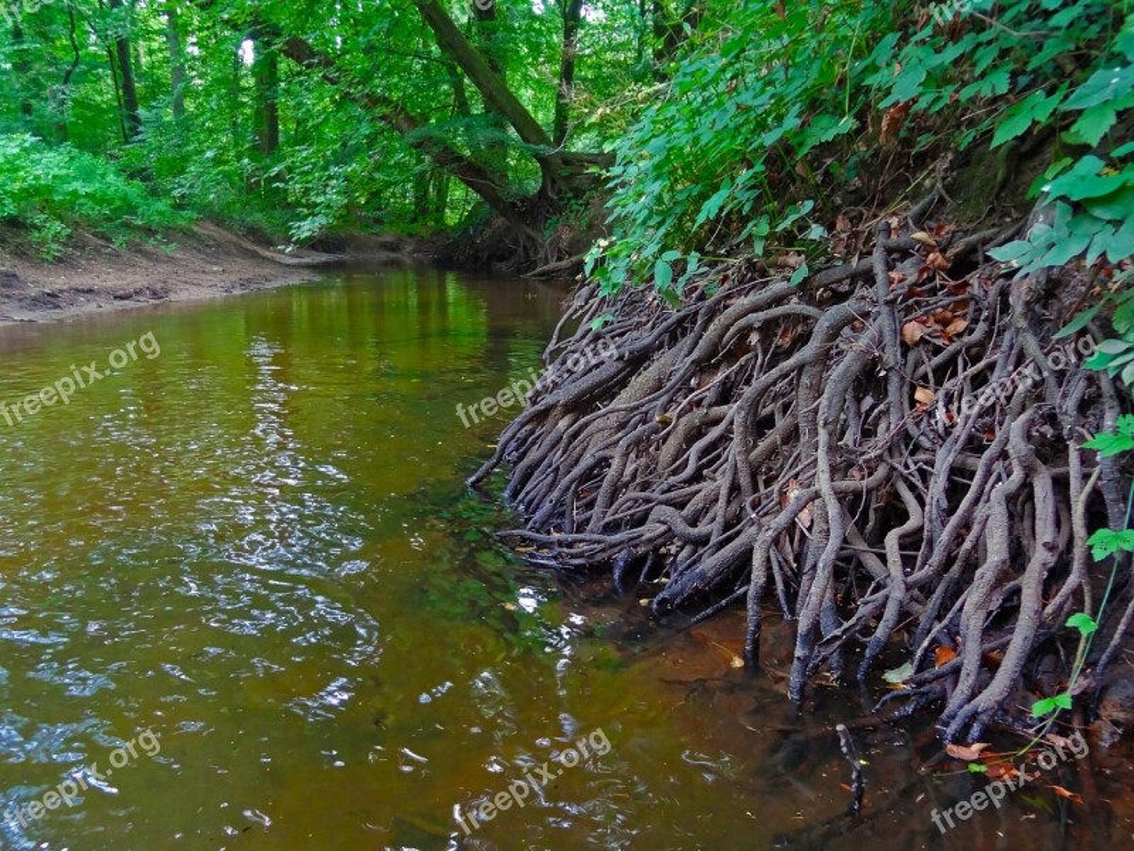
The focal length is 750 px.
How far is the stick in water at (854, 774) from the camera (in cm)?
216.0
